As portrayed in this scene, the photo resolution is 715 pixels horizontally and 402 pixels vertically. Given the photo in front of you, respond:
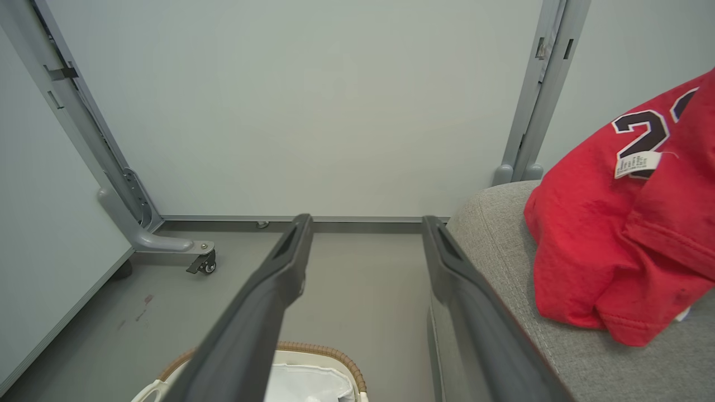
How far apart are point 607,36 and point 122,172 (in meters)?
1.145

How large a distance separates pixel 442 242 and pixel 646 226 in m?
0.208

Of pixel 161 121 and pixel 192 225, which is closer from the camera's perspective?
pixel 161 121

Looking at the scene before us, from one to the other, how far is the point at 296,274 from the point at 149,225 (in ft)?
2.990

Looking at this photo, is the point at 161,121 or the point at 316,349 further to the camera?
the point at 161,121

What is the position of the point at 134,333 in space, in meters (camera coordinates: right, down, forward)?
(-0.494, 0.298, 0.589)

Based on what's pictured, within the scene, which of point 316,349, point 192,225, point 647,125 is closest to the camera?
point 647,125

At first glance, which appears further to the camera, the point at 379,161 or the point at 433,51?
the point at 379,161

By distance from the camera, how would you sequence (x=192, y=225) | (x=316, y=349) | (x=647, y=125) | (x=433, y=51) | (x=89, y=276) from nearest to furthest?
1. (x=647, y=125)
2. (x=316, y=349)
3. (x=433, y=51)
4. (x=89, y=276)
5. (x=192, y=225)

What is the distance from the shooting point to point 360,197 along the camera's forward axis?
0.731 meters

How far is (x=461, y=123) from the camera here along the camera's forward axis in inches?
23.69

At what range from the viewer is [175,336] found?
1.908ft

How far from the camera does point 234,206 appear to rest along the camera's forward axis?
774 mm

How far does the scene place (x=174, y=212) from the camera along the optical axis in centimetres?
80.0

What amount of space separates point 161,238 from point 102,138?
0.906ft

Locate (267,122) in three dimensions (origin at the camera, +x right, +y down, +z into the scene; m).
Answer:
(-0.206, -0.178, 0.628)

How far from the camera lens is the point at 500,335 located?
0.199ft

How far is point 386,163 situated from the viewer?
67.0cm

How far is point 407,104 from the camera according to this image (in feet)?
1.925

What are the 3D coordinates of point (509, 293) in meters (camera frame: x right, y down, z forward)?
(0.149, 0.091, 0.264)

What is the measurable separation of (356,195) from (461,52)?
0.395 m

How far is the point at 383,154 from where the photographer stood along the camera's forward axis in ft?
2.155

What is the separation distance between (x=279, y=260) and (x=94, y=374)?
74.1cm
